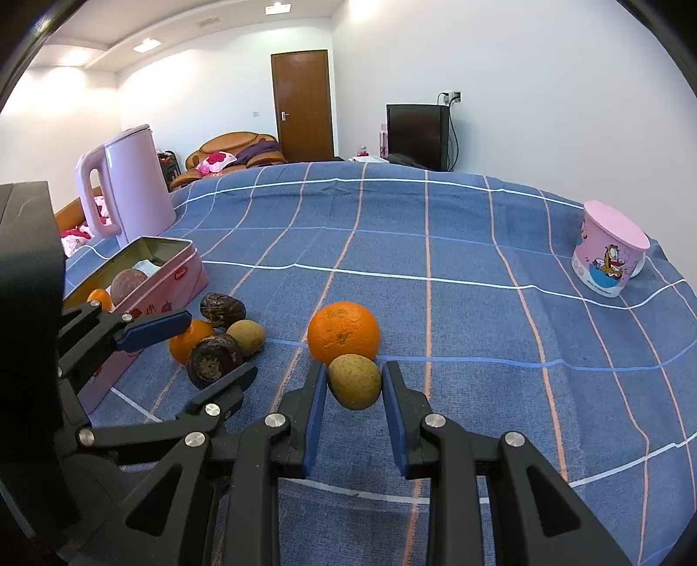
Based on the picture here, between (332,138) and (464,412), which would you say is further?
(332,138)

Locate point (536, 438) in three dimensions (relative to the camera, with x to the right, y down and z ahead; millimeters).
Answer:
(110, 83, 115)

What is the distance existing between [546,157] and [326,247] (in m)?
1.137

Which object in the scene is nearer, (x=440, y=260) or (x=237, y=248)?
(x=440, y=260)

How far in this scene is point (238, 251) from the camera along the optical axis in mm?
301

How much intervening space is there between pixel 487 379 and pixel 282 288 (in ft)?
0.607

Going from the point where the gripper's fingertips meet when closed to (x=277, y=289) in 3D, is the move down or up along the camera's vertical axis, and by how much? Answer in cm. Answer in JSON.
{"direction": "up", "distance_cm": 4.6}

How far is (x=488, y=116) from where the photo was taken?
101.9 centimetres

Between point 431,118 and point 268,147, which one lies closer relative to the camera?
point 431,118

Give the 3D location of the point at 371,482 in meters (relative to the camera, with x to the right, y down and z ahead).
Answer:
(0.010, 0.093, 0.113)

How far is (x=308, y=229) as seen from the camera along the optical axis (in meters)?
0.329

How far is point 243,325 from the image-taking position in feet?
0.576

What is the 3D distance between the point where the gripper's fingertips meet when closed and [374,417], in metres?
0.036

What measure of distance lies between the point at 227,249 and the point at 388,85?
2480 mm

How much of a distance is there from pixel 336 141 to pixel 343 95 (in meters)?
0.920

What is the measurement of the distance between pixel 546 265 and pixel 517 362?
0.173 meters

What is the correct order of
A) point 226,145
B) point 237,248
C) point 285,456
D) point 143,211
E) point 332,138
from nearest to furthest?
point 285,456 → point 237,248 → point 143,211 → point 226,145 → point 332,138

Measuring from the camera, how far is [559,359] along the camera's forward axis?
0.493 feet

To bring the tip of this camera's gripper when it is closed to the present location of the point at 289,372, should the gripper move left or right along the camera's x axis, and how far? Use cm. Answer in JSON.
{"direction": "left", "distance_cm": 4.2}

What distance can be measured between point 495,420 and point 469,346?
2.34 inches

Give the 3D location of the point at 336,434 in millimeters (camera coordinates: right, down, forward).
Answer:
(-8, 75, 136)

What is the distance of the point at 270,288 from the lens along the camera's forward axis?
0.239m

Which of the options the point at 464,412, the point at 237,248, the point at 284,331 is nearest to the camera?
the point at 464,412

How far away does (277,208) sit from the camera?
369 mm

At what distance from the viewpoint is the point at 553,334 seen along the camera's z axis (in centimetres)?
17.1

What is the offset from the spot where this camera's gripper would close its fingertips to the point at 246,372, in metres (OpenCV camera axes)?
(-0.059, 0.003, 0.006)

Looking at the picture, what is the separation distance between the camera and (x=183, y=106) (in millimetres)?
2638
